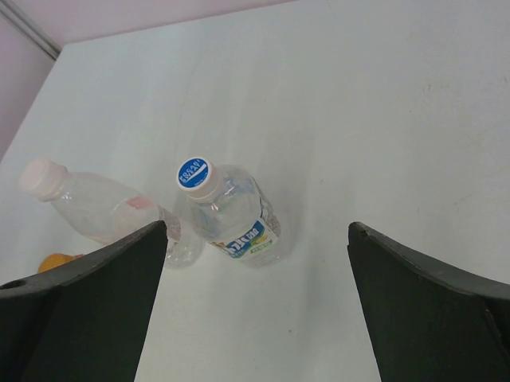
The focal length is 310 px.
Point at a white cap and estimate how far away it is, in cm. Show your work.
Position in the image: (43, 178)
Edge pixels: (25, 169), (60, 187)
Size in the image = √((60 - 25)² + (187 - 169)²) = 39 px
True size ≈ 3.1 cm
Distance from the camera = focal length · true size / size in the image = 310 · 3.1 / 39 = 24.6 cm
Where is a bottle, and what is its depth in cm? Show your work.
Position in the image: (103, 208)
Edge pixels: (98, 241), (124, 186)
Size in the image = √((124 - 98)² + (241 - 186)²) = 61 px
True size ≈ 5.9 cm
Distance from the camera = focal length · true size / size in the image = 310 · 5.9 / 61 = 30.0 cm
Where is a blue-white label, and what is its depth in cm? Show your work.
Position in the image: (194, 171)
Edge pixels: (178, 173), (208, 173)
Size in the image = 208 - 178 = 30 px
True size ≈ 2.3 cm
Distance from the camera = focal length · true size / size in the image = 310 · 2.3 / 30 = 23.8 cm
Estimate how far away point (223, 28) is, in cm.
61.4
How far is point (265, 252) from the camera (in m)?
0.334
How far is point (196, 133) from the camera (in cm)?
51.9
